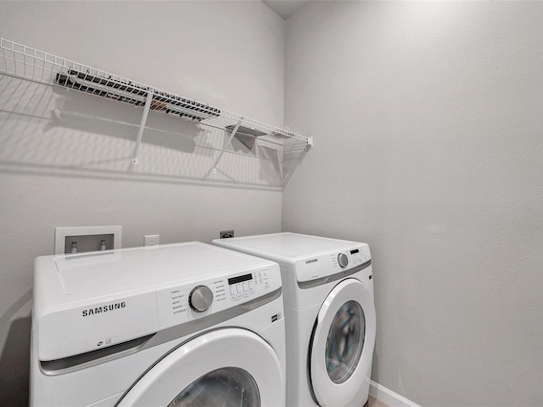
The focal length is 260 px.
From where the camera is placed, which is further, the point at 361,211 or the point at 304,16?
the point at 304,16

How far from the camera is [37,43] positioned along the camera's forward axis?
45.0 inches

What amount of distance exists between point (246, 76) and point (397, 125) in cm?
110

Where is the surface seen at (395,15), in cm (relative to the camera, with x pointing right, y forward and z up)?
(73, 151, 110)

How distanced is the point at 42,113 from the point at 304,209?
1.56 metres

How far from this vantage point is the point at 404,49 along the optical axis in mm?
1472

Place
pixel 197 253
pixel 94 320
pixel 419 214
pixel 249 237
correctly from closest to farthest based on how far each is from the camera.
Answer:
pixel 94 320, pixel 197 253, pixel 419 214, pixel 249 237

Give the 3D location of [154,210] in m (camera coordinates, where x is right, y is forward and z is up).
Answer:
(-0.64, 1.48, -0.04)

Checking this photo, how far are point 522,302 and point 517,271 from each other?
0.42ft

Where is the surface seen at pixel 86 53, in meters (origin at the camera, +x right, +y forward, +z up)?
(-0.85, 1.25, 0.69)

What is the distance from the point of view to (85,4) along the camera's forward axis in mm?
1243

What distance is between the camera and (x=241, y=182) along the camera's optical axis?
6.24 ft

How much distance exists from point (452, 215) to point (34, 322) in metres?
1.58

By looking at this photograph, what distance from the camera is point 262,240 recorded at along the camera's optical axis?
160cm

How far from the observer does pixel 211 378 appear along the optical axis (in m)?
0.79

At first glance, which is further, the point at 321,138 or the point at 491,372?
the point at 321,138

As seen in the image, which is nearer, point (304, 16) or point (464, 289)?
point (464, 289)

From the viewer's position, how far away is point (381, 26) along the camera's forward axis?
1572 millimetres

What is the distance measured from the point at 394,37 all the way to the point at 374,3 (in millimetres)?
294

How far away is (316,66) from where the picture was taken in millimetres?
1944

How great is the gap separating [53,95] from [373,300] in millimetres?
1819

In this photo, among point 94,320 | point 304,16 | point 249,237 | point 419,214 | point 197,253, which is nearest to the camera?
point 94,320

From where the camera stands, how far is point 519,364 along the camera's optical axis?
1.09 metres
